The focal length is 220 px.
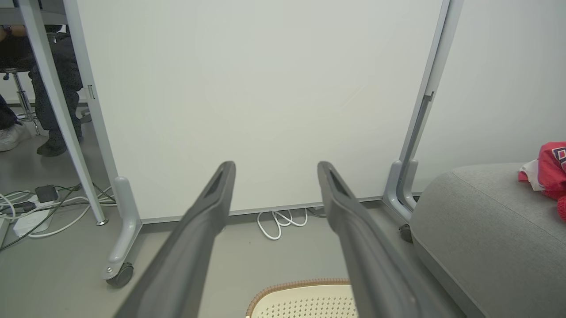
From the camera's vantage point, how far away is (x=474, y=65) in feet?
2.340

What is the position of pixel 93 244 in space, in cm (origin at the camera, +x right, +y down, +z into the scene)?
(-62.9, 31.3, 70.4)

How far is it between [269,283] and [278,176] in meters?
0.321

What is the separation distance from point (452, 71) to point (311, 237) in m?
0.754

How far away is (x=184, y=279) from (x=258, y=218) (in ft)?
2.695

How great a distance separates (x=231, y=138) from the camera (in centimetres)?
65.7

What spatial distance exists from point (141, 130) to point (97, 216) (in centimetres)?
45.3

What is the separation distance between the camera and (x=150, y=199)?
0.689 metres

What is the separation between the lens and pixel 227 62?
0.570m

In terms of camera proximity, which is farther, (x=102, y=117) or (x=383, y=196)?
(x=383, y=196)

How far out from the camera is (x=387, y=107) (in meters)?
0.720

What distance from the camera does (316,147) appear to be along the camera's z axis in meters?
0.728

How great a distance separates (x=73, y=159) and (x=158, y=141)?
1.154ft

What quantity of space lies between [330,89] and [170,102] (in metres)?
0.458

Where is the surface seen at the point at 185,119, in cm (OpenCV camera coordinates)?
(-26.8, -9.4, 60.7)

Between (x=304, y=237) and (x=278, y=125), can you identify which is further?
(x=304, y=237)

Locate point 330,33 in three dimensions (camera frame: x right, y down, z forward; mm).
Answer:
(138, -329, 589)

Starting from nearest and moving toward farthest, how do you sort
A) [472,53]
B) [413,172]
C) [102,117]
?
[102,117]
[472,53]
[413,172]

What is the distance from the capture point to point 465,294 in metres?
0.470

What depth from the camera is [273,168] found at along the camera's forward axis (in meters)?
0.729

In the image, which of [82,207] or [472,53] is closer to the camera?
[472,53]

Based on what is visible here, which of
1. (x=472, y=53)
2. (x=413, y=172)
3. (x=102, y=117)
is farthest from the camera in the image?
(x=413, y=172)

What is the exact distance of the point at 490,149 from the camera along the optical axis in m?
0.902
